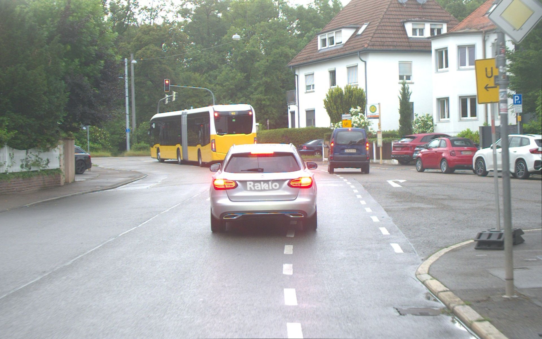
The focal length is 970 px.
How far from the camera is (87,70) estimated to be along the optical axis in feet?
121

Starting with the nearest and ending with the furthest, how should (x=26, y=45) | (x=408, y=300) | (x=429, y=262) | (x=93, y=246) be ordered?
(x=408, y=300) → (x=429, y=262) → (x=93, y=246) → (x=26, y=45)

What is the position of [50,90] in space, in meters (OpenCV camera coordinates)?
(-7.09, -2.43, 31.44)

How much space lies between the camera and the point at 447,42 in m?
60.1

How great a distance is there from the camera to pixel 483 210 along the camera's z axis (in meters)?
20.0

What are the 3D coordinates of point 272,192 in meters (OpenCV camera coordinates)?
(0.05, 0.41, 14.91)

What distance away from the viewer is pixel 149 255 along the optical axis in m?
13.5

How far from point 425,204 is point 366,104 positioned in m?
39.8

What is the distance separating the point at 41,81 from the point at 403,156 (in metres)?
24.8

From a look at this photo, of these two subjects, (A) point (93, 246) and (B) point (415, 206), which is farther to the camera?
(B) point (415, 206)

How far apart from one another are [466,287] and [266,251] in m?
4.29

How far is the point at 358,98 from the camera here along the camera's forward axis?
61.5 metres

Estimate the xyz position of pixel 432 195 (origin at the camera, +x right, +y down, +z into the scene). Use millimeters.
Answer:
(4216, 741, 24980)

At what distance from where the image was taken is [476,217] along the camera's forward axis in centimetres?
1856

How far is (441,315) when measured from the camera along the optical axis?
9320 millimetres

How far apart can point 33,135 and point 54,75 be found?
7.12ft

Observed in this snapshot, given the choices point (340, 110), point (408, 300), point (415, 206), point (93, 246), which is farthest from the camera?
point (340, 110)

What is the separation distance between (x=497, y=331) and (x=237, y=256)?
651cm

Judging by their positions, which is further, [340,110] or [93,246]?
[340,110]

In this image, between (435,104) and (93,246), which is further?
(435,104)

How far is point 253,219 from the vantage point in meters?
14.9

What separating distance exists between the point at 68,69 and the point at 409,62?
3991 centimetres

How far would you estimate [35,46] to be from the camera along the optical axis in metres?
33.2
